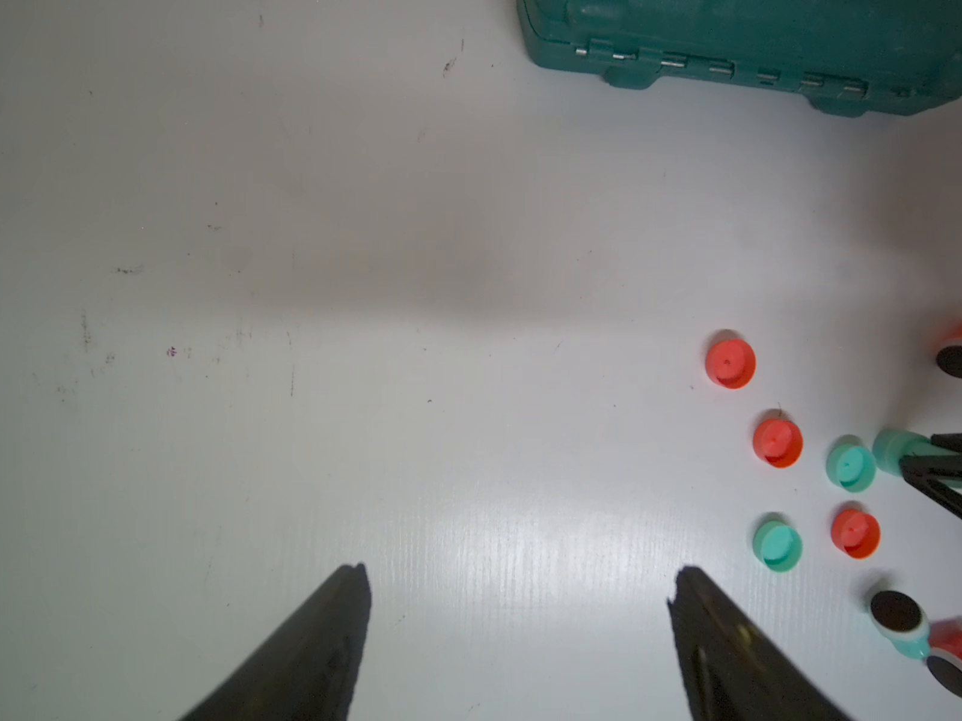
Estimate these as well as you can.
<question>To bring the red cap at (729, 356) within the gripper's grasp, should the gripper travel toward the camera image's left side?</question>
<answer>no</answer>
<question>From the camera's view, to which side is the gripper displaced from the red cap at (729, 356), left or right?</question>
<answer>left</answer>
